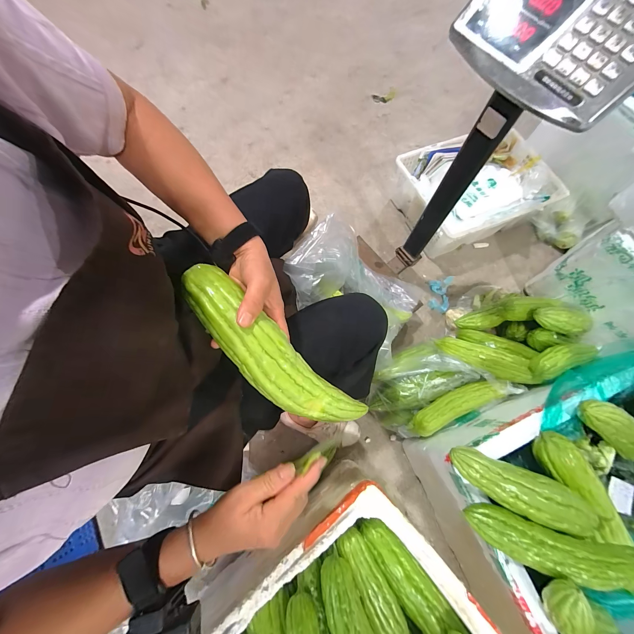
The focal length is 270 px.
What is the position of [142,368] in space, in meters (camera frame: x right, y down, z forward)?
(-0.137, 0.041, 0.210)

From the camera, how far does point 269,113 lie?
1190 millimetres

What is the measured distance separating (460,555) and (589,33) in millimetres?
982

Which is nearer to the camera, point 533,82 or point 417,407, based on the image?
point 533,82

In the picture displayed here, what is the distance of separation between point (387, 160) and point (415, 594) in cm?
134.0

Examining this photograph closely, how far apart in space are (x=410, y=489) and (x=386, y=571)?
26.1cm

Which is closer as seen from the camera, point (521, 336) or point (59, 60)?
point (59, 60)

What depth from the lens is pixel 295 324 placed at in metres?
0.423

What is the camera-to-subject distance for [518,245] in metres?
1.028

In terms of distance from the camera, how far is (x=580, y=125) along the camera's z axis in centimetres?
34.9

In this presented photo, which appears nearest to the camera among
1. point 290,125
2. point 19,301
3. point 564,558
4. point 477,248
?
point 19,301

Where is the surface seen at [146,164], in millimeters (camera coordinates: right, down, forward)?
(-189, -169, 296)

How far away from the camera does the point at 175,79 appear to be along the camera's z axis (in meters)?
1.383

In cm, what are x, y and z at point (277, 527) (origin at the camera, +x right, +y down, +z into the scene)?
(-3.9, 20.8, 26.3)

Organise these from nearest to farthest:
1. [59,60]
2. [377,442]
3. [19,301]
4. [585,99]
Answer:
[19,301]
[59,60]
[585,99]
[377,442]

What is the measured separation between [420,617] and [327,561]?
19.7 centimetres

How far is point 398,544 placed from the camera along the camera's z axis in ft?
1.676

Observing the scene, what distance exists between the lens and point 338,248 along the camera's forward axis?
57.9cm

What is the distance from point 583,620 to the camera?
1.153 ft

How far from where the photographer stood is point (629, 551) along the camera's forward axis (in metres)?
0.396

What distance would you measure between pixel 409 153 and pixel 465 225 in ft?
1.044

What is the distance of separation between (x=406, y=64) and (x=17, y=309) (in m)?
1.844

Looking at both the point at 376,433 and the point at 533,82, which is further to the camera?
the point at 376,433
